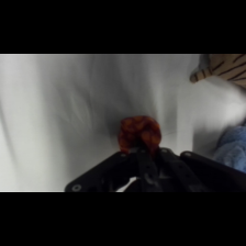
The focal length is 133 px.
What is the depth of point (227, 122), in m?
0.192
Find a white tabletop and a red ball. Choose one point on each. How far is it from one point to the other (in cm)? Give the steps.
White tabletop: at (60, 110), depth ≈ 15.2 cm
Red ball: at (139, 133), depth ≈ 14.0 cm
Offset across the image ≈ 9.2 cm
Depth offset = 15.2 - 14.0 = 1.2 cm
Total distance = sqrt(offset across the image^2 + depth offset^2) = sqrt(9.2^2 + 1.2^2) = 9.3 cm
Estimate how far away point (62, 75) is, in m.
0.145
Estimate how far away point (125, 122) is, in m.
0.147
